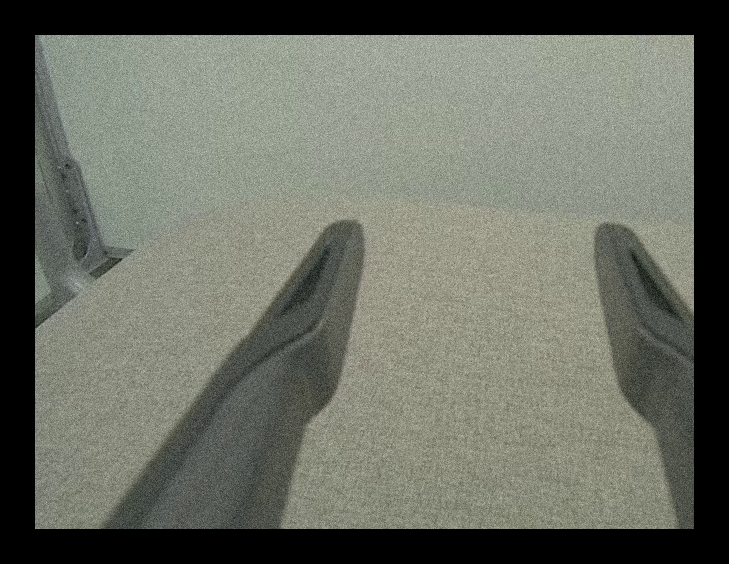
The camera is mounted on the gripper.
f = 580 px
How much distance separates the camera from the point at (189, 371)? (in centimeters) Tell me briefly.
The depth is 33.1 cm.
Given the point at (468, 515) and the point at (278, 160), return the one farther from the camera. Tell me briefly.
The point at (278, 160), it's more distant.
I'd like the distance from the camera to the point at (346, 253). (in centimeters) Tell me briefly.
It's about 10.1 cm away.
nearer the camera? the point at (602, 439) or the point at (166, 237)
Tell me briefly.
That's the point at (602, 439).
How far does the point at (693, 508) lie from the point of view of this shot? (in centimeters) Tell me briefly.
The point at (693, 508) sits about 6.7 cm away.
